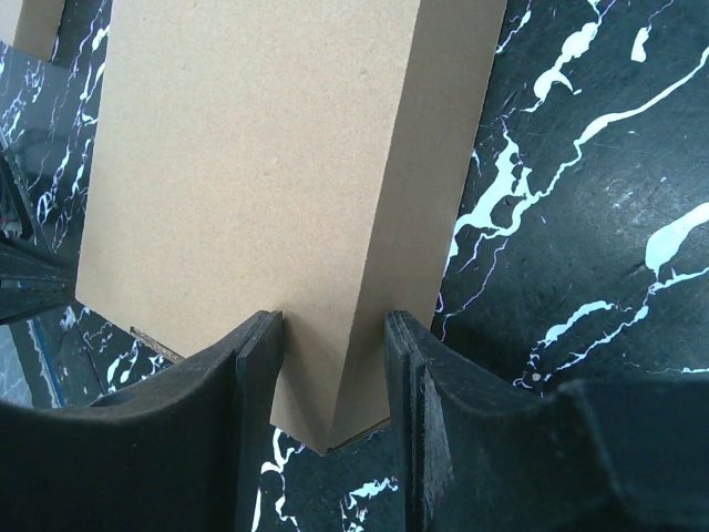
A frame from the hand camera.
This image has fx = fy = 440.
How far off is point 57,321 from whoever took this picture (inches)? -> About 15.9 inches.
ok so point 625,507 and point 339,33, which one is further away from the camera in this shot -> The more distant is point 339,33.
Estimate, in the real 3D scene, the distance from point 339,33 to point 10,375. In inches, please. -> 20.6 inches or so.
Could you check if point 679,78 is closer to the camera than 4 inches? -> No
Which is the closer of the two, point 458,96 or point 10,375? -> Pretty sure it's point 458,96.
